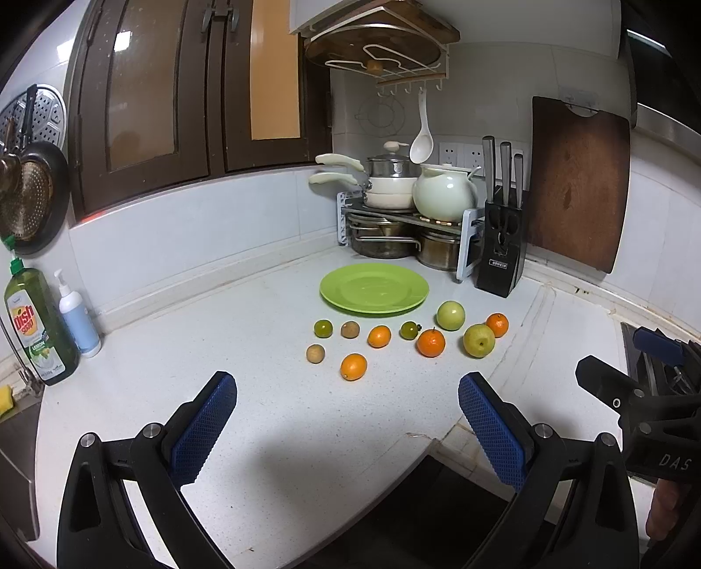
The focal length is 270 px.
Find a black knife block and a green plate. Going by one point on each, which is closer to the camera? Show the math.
Black knife block: pixel (504, 224), depth ≈ 45.1 cm
Green plate: pixel (363, 287), depth ≈ 57.5 cm
Depths: 45.1 < 57.5
Answer: black knife block
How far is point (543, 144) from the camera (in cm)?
43.7
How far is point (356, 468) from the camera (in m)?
0.233
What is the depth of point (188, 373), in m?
0.350
